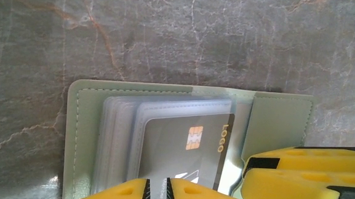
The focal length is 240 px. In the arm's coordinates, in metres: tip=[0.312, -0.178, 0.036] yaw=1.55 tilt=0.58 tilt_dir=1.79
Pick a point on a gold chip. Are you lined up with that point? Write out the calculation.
Gold chip: at (195, 135)
Going straight down, the gripper lands at: (146, 177)
Gap right in the picture ≈ 0.026 m
Gap up in the picture ≈ 0.013 m
Picture right, in the arm's axes = (cos(yaw), sin(yaw)) = (cos(1.55), sin(1.55)) = (0.021, 1.000)
Picture up, in the arm's axes = (-sin(yaw), cos(yaw)) = (-1.000, 0.021)
Move = gap right * picture right + gap up * picture up = 0.026 * (0.021, 1.000) + 0.013 * (-1.000, 0.021) = (-0.012, 0.026) m
Goal = tip + move = (0.312, -0.178) + (-0.012, 0.026) = (0.300, -0.152) m
Distance to move = sqrt((-0.012)^2 + 0.026^2) = 0.029 m
Lined up (within 0.02 m)? 0.029 >= 0.02, so no
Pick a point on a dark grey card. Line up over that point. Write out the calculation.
Dark grey card: at (177, 148)
Going straight down, the gripper lands at: (146, 177)
Gap right in the picture ≈ 0.015 m
Gap up in the picture ≈ 0.009 m
Picture right, in the arm's axes = (cos(yaw), sin(yaw)) = (cos(1.55), sin(1.55)) = (0.021, 1.000)
Picture up, in the arm's axes = (-sin(yaw), cos(yaw)) = (-1.000, 0.021)
Move = gap right * picture right + gap up * picture up = 0.015 * (0.021, 1.000) + 0.009 * (-1.000, 0.021) = (-0.009, 0.015) m
Goal = tip + move = (0.312, -0.178) + (-0.009, 0.015) = (0.303, -0.163) m
Distance to move = sqrt((-0.009)^2 + 0.015^2) = 0.017 m
Already lined up (within 0.02 m)? 0.017 < 0.02, so yes
